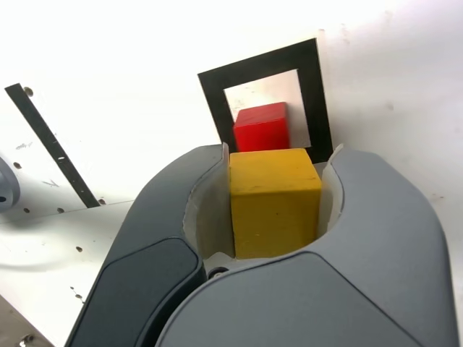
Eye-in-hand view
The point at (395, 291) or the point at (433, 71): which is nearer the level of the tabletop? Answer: The point at (433, 71).
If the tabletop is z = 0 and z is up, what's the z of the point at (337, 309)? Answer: 20.6 centimetres.
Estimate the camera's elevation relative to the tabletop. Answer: 24.0 centimetres.
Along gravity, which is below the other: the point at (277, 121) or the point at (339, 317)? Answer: The point at (277, 121).
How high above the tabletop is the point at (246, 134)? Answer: 4.1 centimetres.
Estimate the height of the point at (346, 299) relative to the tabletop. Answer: 20.3 centimetres.
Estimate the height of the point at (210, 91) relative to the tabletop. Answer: 0.0 centimetres.
